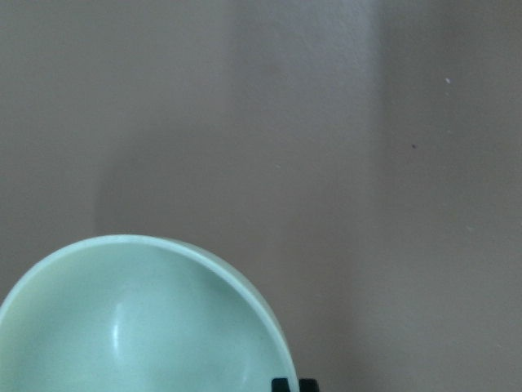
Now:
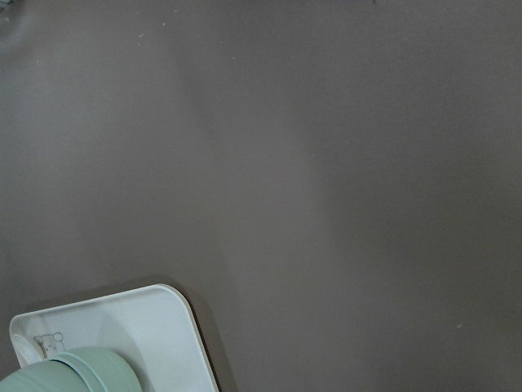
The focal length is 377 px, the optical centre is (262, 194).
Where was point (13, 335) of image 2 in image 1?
out of view
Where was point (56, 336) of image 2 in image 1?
out of view
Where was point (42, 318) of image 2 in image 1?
out of view
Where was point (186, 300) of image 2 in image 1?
out of view
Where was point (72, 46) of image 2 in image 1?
out of view
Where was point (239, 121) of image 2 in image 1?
out of view
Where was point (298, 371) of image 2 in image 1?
out of view
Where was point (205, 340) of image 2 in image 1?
out of view
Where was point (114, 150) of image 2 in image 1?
out of view
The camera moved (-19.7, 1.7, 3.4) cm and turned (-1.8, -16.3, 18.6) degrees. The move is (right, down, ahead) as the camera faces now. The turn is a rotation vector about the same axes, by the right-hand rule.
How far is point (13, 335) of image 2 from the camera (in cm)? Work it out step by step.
Match in image 1: out of view, so can't triangulate
Depth by eye: about 49.9 cm
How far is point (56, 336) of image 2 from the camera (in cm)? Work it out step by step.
Match in image 1: out of view, so can't triangulate
Depth by eye: about 48.0 cm
